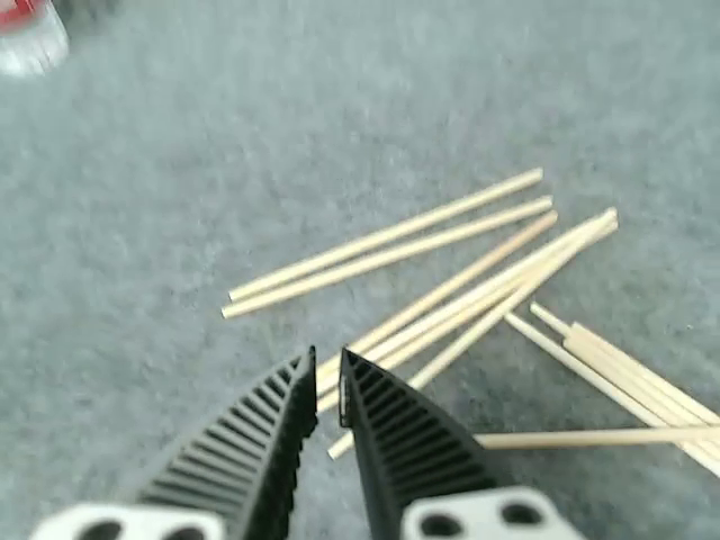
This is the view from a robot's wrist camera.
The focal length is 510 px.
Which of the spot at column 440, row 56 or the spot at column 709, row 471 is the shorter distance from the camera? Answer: spot at column 709, row 471
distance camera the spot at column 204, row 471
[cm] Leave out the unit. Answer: 8.5
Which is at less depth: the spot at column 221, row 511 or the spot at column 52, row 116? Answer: spot at column 221, row 511
